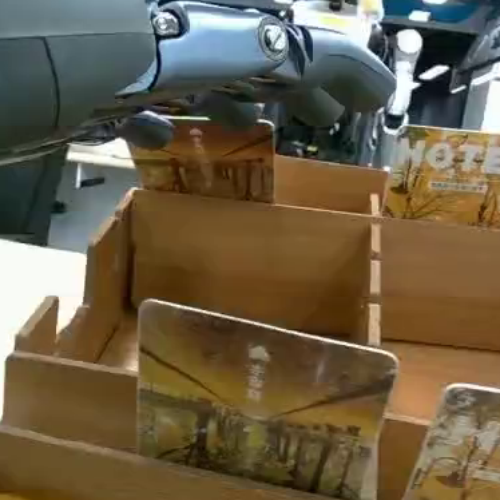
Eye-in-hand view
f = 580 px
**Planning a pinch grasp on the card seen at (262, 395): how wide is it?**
Around 5.1 cm across.

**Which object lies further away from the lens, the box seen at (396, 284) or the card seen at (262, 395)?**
The box, it's more distant.

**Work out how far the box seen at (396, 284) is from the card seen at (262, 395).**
12.0 cm or so.

